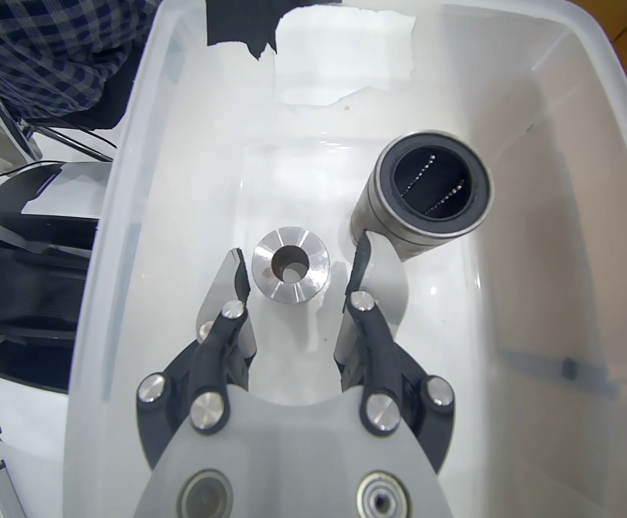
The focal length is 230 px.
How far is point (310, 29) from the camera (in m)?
0.105
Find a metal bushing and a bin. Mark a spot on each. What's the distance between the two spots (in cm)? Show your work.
Metal bushing: at (314, 268), depth ≈ 11.1 cm
Bin: at (538, 254), depth ≈ 11.2 cm
Gap across the image ≈ 11.7 cm
Depth gap = 11.2 − 11.1 = 0.1 cm
Distance = √(gap across the image² + depth gap²) = √(11.7² + 0.1²) = 11.7 cm
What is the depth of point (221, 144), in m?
0.171
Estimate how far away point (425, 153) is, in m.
0.104
